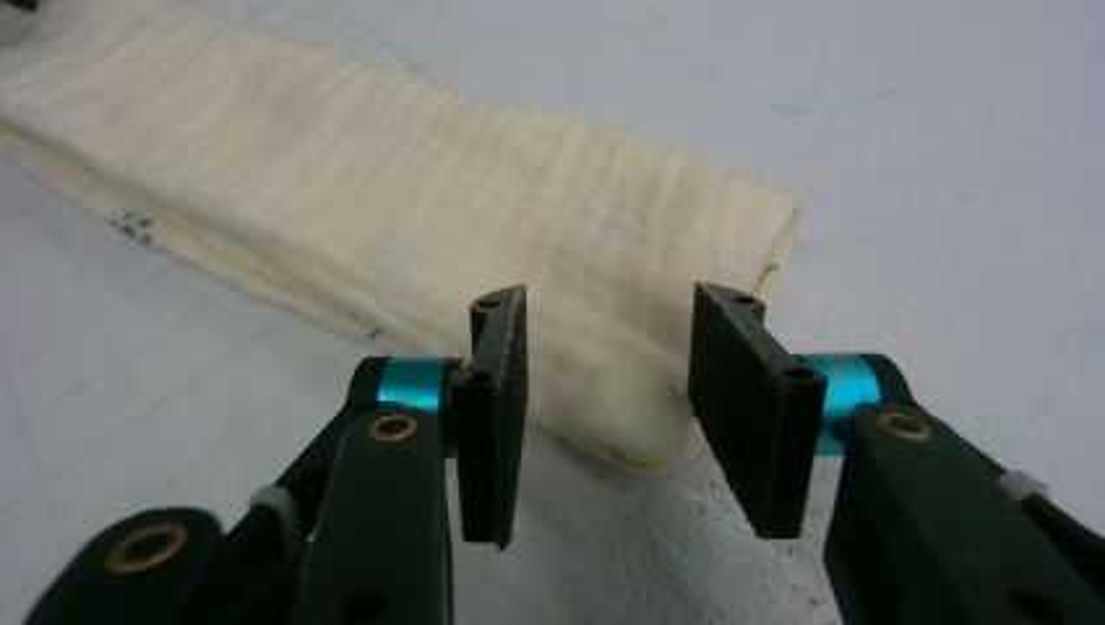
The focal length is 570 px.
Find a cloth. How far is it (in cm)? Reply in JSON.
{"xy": [373, 194], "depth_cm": 14.1}
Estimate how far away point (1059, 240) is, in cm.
13.2
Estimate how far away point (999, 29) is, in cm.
17.0
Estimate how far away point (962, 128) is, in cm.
15.2
